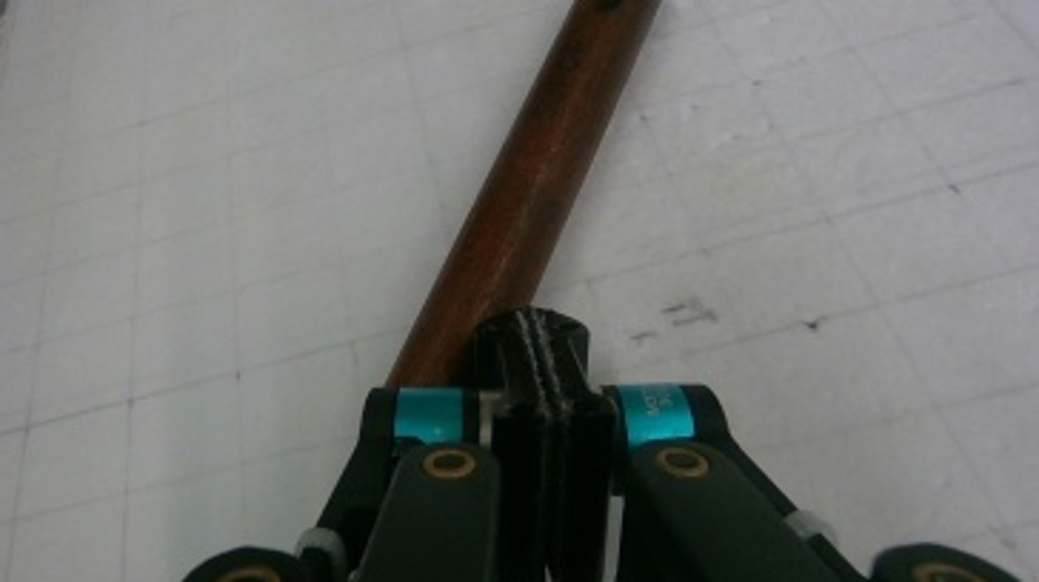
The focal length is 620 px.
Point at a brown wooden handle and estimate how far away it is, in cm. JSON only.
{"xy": [489, 278], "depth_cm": 9.4}
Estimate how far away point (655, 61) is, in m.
0.142
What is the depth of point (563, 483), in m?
0.074
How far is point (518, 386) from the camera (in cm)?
7.7
